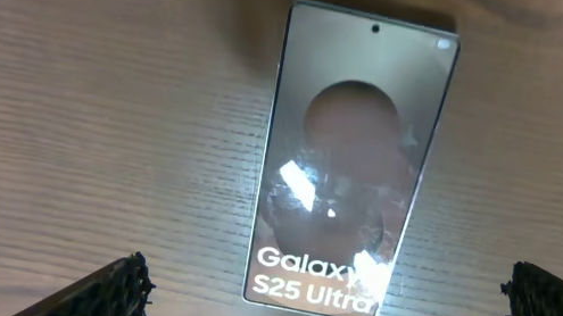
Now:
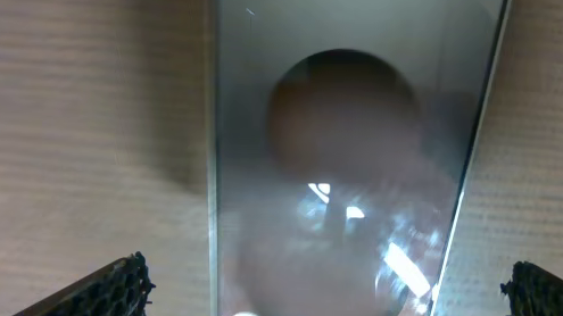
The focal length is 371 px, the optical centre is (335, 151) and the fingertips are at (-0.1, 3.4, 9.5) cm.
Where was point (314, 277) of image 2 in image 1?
[321, 224]
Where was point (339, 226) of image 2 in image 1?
[342, 190]
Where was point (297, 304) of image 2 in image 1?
[306, 243]
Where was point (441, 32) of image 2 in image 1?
[416, 77]
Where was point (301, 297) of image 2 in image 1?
[310, 238]
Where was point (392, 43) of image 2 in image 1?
[387, 79]
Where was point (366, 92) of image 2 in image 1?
[369, 108]
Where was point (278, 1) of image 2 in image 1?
[325, 51]
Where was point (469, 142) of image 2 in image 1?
[425, 146]
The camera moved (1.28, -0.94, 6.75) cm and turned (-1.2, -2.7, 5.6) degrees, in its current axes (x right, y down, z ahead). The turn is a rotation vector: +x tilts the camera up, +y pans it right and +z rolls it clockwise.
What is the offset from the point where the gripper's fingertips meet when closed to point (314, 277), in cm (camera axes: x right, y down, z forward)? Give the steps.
Match in image 1: (321, 224)
Lens distortion: small
With the camera's turn undone = (321, 224) rotated by (1.2, 2.7, -5.6) degrees = (345, 216)
Parallax in y = 216 − 277 = -61 px
Pixels from centre = 216 − 151 = 65 px
Depth = (focal length × move down − pixels from centre × move ahead) ÷ parallax = (371 × (-0.94) − 65 × 6.75) ÷ (-61) = (-348.74 − 438.75) ÷ (-61) = -787.49 ÷ (-61) = 12.9 cm
Right of the camera = (x − centre x) × depth ÷ focal length = (314 − 335) × 12.9 ÷ 371 = -0.7 cm
Down from the camera = (y − centre y) × depth ÷ focal length = (277 − 151) × 12.9 ÷ 371 = 4.4 cm
From the fingertips = (right, down, depth) − fingertips = (-0.7, 4.4, 12.9) − (-0.1, 3.4, 9.5) = (-0.6, 1.0, 3.4) cm
Between the fingers? no
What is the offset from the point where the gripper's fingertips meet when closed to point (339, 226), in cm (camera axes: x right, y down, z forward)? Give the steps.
Match in image 1: (342, 190)
Lens distortion: small
With the camera's turn undone = (342, 190) rotated by (1.2, 2.7, -5.6) degrees = (363, 181)
Parallax in y = 181 − 226 = -45 px
Pixels from centre = 181 − 151 = 30 px
Depth = (focal length × move down − pixels from centre × move ahead) ÷ parallax = (371 × (-0.94) − 30 × 6.75) ÷ (-45) = (-348.74 − 202.5) ÷ (-45) = -551.24 ÷ (-45) = 12.2 cm
Right of the camera = (x − centre x) × depth ÷ focal length = (339 − 335) × 12.2 ÷ 371 = 0.1 cm
Down from the camera = (y − centre y) × depth ÷ focal length = (226 − 151) × 12.2 ÷ 371 = 2.5 cm
From the fingertips = (right, down, depth) − fingertips = (0.1, 2.5, 12.2) − (-0.1, 3.4, 9.5) = (0.2, -0.9, 2.7) cm
Between the fingers? no
